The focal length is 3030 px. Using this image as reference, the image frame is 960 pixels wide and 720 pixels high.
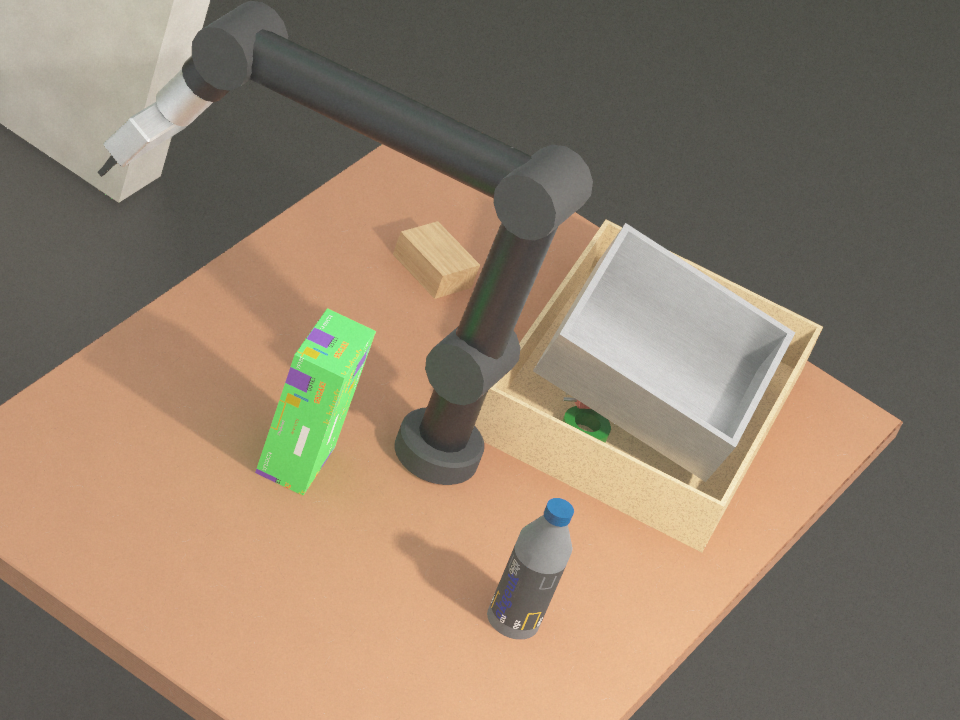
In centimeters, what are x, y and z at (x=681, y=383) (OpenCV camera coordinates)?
(23.7, 2.8, 356.1)

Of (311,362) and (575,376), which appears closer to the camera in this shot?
(311,362)

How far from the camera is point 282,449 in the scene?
3.314 metres

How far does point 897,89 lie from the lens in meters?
5.709

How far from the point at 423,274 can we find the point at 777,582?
1116 mm

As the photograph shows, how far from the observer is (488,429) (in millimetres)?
3486

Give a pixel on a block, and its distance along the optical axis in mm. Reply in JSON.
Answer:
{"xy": [436, 259], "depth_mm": 3667}

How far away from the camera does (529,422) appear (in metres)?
3.458

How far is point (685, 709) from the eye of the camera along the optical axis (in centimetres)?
430.0

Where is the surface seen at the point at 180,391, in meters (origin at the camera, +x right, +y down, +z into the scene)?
(-0.338, 0.036, 3.413)

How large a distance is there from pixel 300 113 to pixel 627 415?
69.22 inches

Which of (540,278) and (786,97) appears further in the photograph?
(786,97)

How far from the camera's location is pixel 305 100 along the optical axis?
3310 mm

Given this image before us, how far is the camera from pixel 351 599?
324.3 centimetres

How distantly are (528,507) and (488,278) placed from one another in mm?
312

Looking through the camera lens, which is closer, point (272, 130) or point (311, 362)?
point (311, 362)

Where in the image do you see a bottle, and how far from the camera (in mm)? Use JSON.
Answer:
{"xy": [532, 573], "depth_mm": 3207}

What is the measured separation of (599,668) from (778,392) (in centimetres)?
58.6

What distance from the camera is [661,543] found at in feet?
11.336
